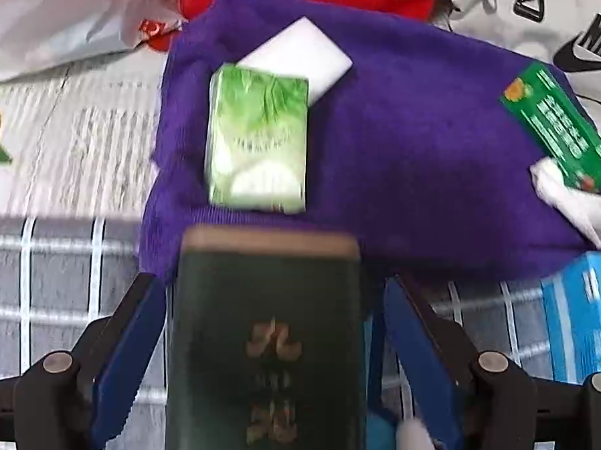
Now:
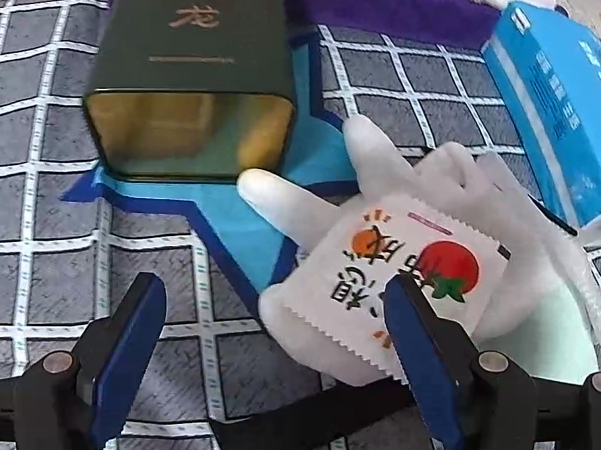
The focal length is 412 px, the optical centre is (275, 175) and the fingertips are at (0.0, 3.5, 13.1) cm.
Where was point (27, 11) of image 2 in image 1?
[50, 253]
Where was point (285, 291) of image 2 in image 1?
out of view
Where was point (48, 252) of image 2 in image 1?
out of view
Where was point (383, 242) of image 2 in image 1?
out of view
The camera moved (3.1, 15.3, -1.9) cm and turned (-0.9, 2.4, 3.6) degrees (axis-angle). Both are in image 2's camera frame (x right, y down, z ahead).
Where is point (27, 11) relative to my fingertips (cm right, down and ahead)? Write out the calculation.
Match in image 1: (50, 253)
Lens distortion: too large to triangulate
Depth ≈ 21.4 cm
Right of the camera ≈ -15.9 cm
Down from the camera ≈ -10.5 cm
From the fingertips = (right, down, depth) - fingertips = (-15.9, -10.5, 21.4) - (0.0, 3.5, 13.1) = (-15.9, -14.0, 8.3) cm
Between the fingers? no
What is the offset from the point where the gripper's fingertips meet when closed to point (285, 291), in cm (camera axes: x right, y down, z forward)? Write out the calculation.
Match in image 1: out of view, so can't triangulate
Depth ≈ 14.2 cm
Right of the camera = (x - centre x) × depth / focal length = (285 - 275) × 14.2 / 412 = 0.3 cm
Down from the camera = (y - centre y) × depth / focal length = (291 - 175) × 14.2 / 412 = 4.0 cm
From the fingertips = (right, down, depth) - fingertips = (0.3, 4.0, 14.2) - (0.0, 3.5, 13.1) = (0.3, 0.5, 1.1) cm
Between the fingers? maybe
